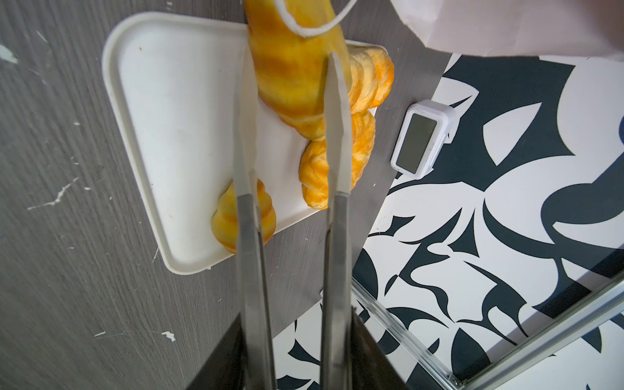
Would a small leftward shift of the gripper, as seen by the wrist camera, take it away from or toward the yellow croissant at (x=224, y=224)?
Answer:
Toward.
Which of the gripper's sides, right or left, faces away from the yellow croissant at (x=224, y=224) from the wrist camera's view?
Answer:
Right.
If you covered the right half of this photo with your hand, would most of the white tray at (x=170, y=57) still be visible?
Answer:
Yes.
